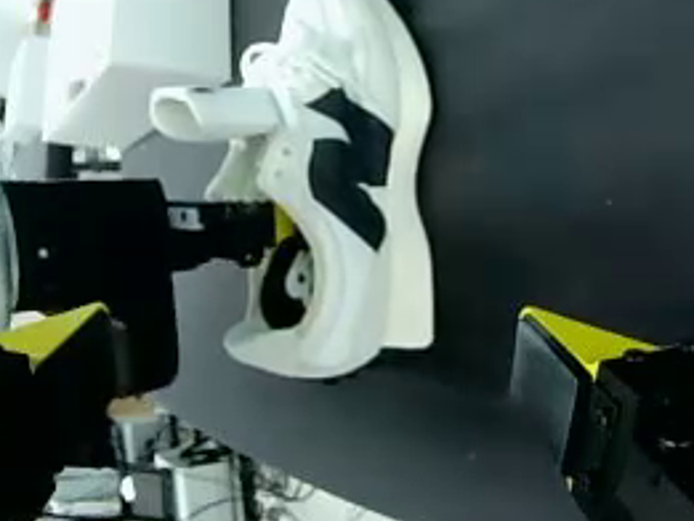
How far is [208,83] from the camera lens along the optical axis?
22.48 inches

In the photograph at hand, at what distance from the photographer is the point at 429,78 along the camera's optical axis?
36.1cm

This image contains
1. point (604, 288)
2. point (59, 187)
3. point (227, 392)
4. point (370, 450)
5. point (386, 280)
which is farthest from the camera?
point (227, 392)

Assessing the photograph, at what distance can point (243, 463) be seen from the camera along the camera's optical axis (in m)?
2.00

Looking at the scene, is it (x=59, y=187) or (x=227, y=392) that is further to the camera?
(x=227, y=392)

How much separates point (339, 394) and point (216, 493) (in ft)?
5.73

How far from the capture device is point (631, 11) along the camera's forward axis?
24.8cm

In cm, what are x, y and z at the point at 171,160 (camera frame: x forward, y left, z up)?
(70.0, 22.8, 12.4)

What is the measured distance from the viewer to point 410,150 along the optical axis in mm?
358

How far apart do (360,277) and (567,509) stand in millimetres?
193

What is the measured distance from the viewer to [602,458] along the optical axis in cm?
7.6

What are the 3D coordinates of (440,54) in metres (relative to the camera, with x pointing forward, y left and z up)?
(0.353, -0.063, 0.135)

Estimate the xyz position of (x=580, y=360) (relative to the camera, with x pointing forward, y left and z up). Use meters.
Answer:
(0.088, -0.039, -0.018)

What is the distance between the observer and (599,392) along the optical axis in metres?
0.08

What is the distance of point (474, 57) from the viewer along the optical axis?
0.33 m

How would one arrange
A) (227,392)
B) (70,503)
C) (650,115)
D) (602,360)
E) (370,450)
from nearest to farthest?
(602,360)
(650,115)
(370,450)
(227,392)
(70,503)

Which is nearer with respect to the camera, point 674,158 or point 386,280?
point 674,158

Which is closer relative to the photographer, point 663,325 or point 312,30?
point 663,325

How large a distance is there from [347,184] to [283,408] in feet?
0.86

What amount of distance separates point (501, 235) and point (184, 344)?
472mm

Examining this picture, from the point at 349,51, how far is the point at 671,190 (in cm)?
21.8

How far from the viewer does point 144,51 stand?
504mm

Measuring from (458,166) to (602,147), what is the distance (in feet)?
0.33
